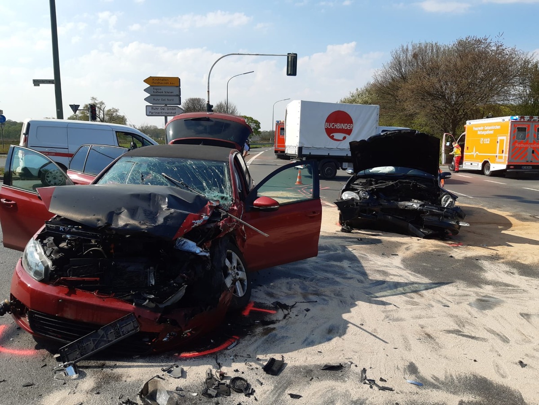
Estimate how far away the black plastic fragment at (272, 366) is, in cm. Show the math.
Edges: (282, 359), (271, 375)
True size ≈ 14.8 cm
Size in pixels = √((282 − 271)² + (375 − 359)²) = 19 px
Focal length ≈ 420 px
Depth = focal length × true size ÷ size in pixels = 420 × 14.8 ÷ 19 = 327.2 cm
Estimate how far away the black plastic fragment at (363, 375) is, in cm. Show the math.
Edges: (364, 367), (363, 383)
True size ≈ 11.6 cm
Size in pixels = √((364 − 363)² + (383 − 367)²) = 16 px
Depth = focal length × true size ÷ size in pixels = 420 × 11.6 ÷ 16 = 304.5 cm
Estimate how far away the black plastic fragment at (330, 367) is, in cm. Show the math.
Edges: (321, 368), (343, 367)
True size ≈ 16.7 cm
Size in pixels = √((343 − 321)² + (368 − 367)²) = 22 px
Depth = focal length × true size ÷ size in pixels = 420 × 16.7 ÷ 22 = 318.8 cm
